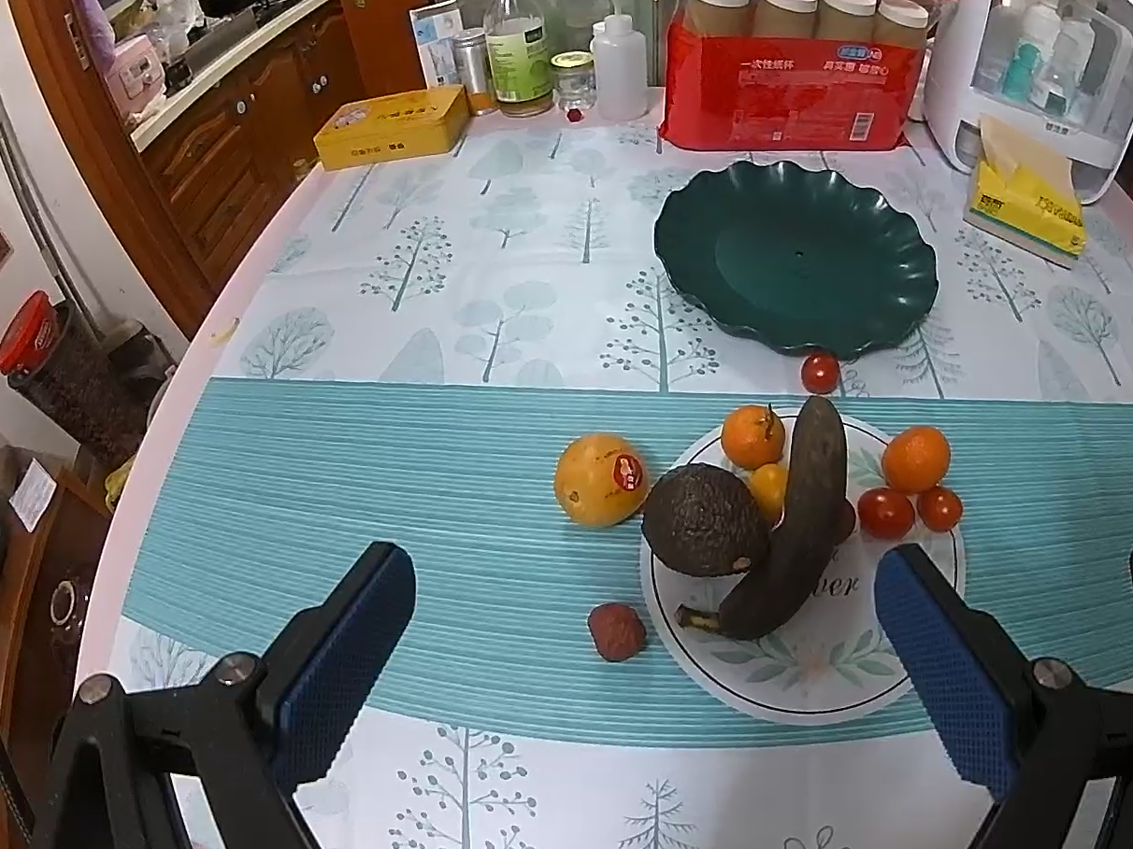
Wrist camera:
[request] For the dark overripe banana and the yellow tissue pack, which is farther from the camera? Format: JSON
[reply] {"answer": "yellow tissue pack"}
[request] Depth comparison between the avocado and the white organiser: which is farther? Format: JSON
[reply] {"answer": "white organiser"}
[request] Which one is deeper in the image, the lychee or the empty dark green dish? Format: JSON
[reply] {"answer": "empty dark green dish"}
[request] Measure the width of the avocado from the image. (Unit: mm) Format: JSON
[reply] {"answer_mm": 65}
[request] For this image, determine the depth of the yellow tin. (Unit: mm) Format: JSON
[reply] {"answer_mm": 580}
